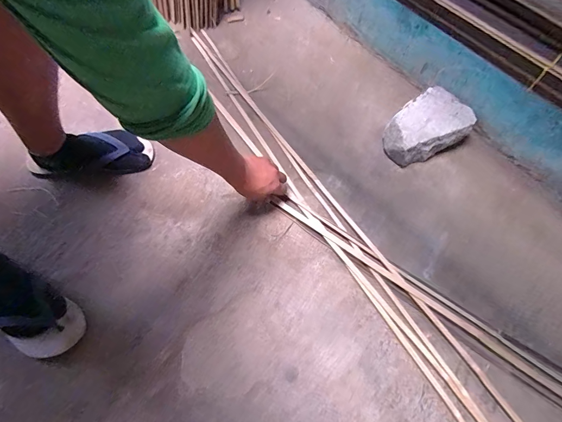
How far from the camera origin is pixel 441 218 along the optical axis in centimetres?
75.5

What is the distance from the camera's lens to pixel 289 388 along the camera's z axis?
0.61 meters

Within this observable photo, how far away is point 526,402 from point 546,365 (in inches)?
3.21

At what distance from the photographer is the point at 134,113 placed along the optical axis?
0.36 metres

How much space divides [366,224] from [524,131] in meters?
0.40

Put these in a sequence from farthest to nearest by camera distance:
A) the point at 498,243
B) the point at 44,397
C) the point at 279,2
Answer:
1. the point at 279,2
2. the point at 498,243
3. the point at 44,397

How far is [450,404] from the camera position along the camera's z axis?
0.60 metres

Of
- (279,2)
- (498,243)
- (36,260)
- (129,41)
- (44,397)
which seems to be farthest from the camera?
(279,2)

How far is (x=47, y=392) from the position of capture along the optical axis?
1.906ft

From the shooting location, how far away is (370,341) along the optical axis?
644 mm

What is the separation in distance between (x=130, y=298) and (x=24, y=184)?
1.235 feet

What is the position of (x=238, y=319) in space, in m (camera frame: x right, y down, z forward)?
(-0.085, 0.213, 0.658)

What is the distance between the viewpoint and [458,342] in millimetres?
639

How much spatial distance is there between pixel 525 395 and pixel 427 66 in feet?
2.41

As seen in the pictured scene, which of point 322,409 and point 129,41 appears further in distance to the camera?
point 322,409

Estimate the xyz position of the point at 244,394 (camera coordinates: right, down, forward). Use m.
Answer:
(-0.066, 0.331, 0.606)

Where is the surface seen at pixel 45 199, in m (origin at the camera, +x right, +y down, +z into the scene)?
(-0.527, -0.025, 0.743)

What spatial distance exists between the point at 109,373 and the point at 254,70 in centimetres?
77.2

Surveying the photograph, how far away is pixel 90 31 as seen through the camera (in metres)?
0.26

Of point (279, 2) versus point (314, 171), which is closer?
point (314, 171)

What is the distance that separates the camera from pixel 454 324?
650 mm

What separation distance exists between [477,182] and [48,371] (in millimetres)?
957

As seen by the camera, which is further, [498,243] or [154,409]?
[498,243]
